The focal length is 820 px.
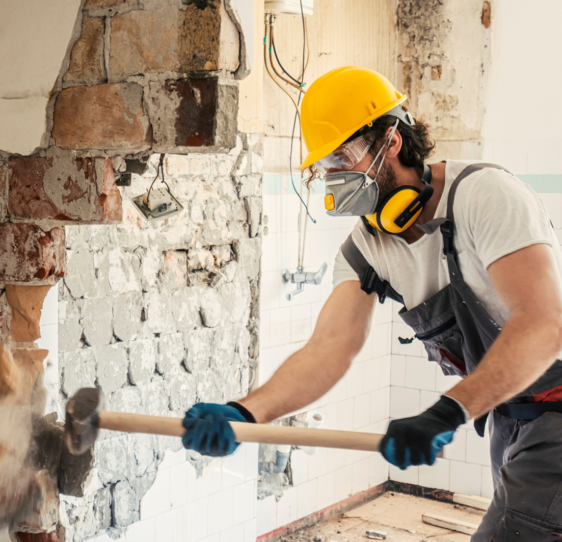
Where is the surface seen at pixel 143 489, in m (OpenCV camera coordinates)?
(-0.54, 0.87, 3.25)

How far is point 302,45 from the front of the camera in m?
4.16

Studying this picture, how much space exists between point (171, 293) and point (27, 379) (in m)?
1.33

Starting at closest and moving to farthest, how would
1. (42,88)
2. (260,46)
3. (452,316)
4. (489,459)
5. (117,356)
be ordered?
(42,88), (452,316), (117,356), (260,46), (489,459)

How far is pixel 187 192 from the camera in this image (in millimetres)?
3382

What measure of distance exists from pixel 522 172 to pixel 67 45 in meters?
3.18

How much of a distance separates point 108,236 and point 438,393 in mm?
2434

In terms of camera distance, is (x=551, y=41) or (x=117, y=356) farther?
(x=551, y=41)

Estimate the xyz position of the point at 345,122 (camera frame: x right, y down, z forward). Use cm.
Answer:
(17, -40, 222)

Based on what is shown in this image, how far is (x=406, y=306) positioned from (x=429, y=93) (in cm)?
275

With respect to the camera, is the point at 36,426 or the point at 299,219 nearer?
the point at 36,426

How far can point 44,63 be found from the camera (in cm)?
190

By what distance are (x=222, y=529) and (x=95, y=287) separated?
4.39 ft

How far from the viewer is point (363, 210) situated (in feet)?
7.32

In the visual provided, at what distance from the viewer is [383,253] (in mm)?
2374

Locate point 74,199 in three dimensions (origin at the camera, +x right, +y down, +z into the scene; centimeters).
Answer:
(-48, -17, 192)

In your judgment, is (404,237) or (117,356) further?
(117,356)

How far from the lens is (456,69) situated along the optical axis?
4.72 metres

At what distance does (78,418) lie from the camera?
198 centimetres

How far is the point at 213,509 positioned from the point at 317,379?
1499mm

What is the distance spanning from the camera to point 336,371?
93.4 inches

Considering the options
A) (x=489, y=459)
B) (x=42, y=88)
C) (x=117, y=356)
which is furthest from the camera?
(x=489, y=459)

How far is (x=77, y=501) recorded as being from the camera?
2.98 metres
